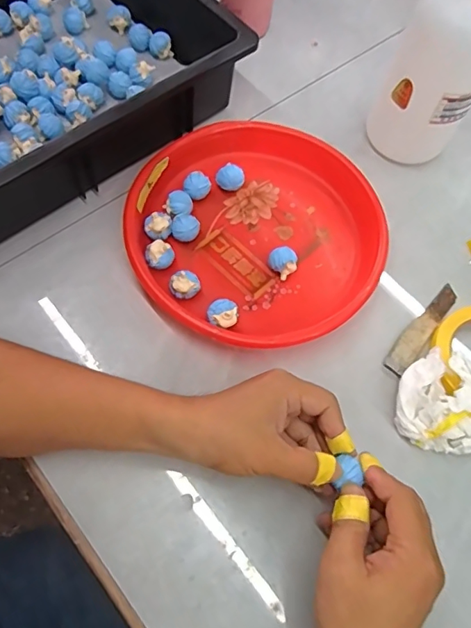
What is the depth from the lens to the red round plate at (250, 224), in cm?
49.9
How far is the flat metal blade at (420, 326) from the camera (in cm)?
48.1
